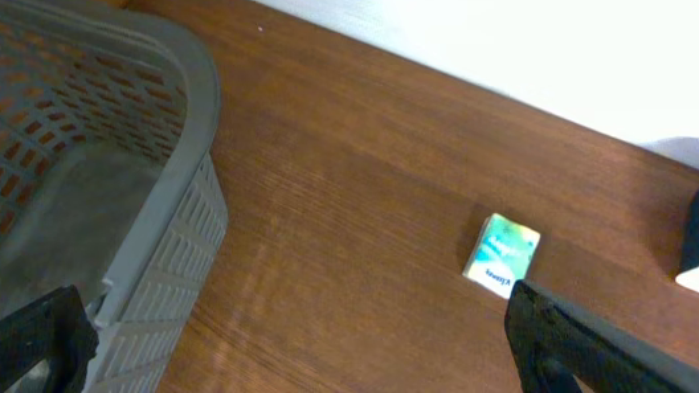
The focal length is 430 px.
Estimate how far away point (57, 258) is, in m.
0.49
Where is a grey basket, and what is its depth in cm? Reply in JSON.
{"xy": [46, 90], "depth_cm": 43.0}
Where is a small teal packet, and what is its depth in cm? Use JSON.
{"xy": [507, 241], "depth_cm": 45.9}
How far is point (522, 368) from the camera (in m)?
0.09
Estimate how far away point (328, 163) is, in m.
0.54
